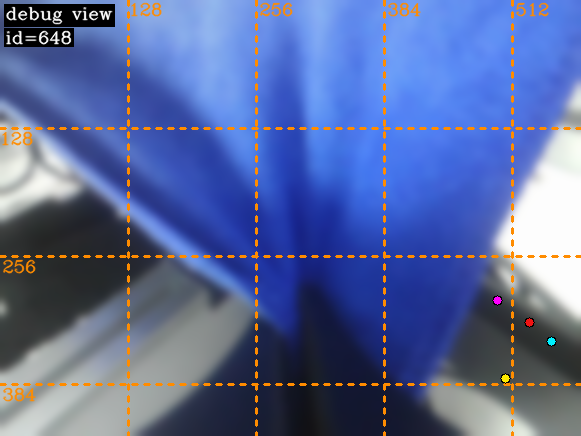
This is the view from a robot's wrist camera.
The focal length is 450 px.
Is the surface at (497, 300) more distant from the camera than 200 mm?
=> yes
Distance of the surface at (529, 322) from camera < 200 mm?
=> no
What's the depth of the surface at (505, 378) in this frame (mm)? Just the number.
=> 284
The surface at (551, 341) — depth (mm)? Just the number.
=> 260
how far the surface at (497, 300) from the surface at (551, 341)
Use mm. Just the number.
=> 34
